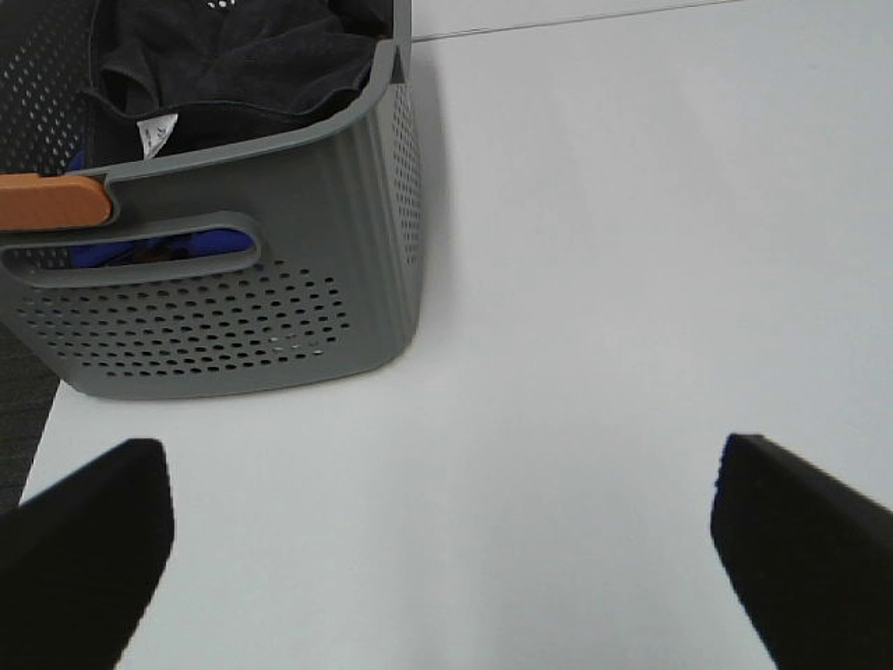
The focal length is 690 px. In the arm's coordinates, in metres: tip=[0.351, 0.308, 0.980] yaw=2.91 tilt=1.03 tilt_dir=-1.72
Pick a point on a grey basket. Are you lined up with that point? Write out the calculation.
Grey basket: pixel (281, 309)
Where the gripper would land if lowered straight down: below the picture
Offset right in the picture ≈ -0.104 m
Offset up in the picture ≈ 0.177 m
Picture right, in the arm's axes = (cos(yaw), sin(yaw)) = (cos(2.91), sin(2.91)) = (-0.973, 0.230)
Picture up, in the arm's axes = (-sin(yaw), cos(yaw)) = (-0.230, -0.973)
Move = offset right · picture right + offset up · picture up = -0.104 · (-0.973, 0.230) + 0.177 · (-0.230, -0.973) = (0.060, -0.196) m
New position = tip + move = (0.351, 0.308) + (0.060, -0.196) = (0.411, 0.112) m
Length of the move = √(0.060² + (-0.196)²) = 0.205 m
Lined up (within 0.02 m)? 0.205 ≥ 0.02, so no
